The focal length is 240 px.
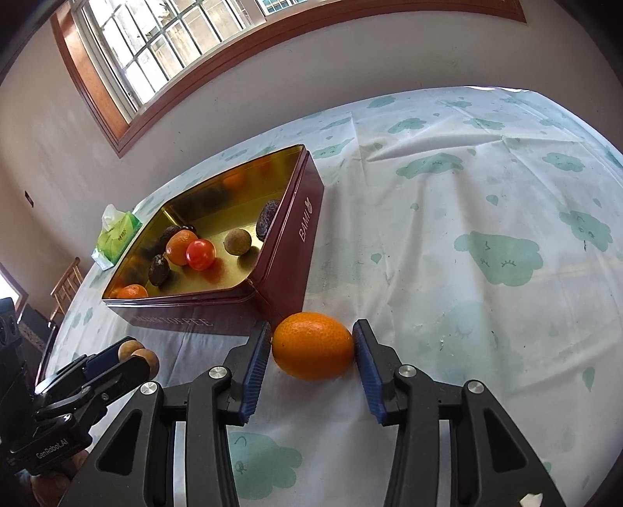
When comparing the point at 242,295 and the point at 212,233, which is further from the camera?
the point at 212,233

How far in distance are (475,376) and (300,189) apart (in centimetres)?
16.6

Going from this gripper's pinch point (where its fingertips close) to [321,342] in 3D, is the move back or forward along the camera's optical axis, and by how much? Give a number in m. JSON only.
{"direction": "back", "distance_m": 0.030}

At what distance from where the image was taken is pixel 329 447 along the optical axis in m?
0.088

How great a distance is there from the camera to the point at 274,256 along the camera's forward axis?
129mm

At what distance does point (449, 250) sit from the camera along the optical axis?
130mm

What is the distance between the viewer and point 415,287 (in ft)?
0.418

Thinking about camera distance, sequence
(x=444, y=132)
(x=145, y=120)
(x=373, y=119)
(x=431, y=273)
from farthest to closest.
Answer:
(x=145, y=120) → (x=373, y=119) → (x=444, y=132) → (x=431, y=273)

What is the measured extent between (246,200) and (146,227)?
0.149 m

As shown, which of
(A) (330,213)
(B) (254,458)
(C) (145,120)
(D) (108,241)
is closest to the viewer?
(B) (254,458)

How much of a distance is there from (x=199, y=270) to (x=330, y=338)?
0.169 meters

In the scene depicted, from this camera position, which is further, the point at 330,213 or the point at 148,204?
the point at 148,204

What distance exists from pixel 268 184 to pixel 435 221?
0.613 ft

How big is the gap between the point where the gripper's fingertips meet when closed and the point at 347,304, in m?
0.027

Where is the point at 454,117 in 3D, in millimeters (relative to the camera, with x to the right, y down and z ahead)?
(213, -218, 257)

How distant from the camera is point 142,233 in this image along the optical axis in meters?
0.263

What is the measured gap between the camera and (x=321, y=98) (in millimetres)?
531

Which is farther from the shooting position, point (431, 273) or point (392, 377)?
point (431, 273)

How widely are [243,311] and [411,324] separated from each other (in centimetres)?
9.0

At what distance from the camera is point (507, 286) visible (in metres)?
0.103

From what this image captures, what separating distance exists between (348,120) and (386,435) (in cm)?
44.6

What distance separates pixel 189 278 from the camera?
0.763ft

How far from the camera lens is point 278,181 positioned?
25.9 centimetres

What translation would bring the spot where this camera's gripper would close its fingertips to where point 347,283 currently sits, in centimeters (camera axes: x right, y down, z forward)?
(2.3, -2.5, 2.0)

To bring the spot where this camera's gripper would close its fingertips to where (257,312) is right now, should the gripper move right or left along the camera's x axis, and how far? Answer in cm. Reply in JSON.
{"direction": "left", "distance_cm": 3.0}

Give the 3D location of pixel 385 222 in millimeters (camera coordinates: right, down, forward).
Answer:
(56, -32, 173)

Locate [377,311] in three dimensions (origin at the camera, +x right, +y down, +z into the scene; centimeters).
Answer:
(3.7, 2.5, 12.7)
